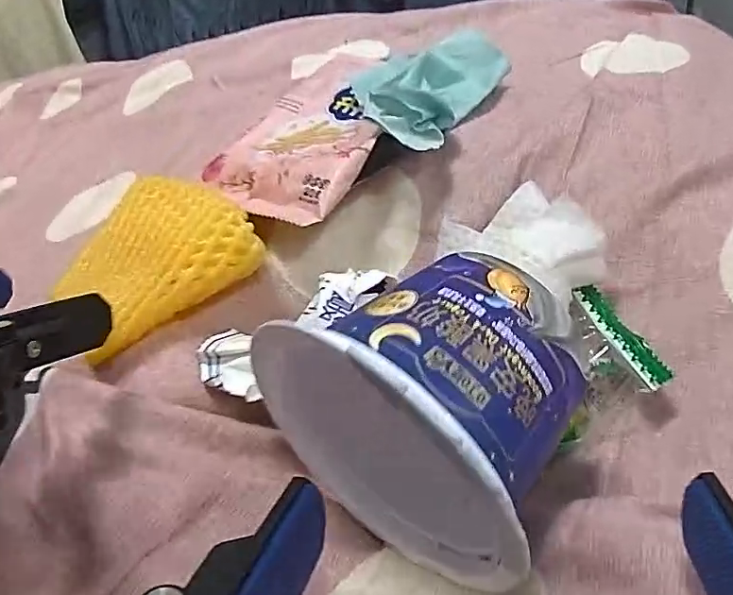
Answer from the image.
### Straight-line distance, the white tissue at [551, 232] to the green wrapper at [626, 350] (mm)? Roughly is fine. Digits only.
50

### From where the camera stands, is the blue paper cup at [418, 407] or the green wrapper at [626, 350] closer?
blue paper cup

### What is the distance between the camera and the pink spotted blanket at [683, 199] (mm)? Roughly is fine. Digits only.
204

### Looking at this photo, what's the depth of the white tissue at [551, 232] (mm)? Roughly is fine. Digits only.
197

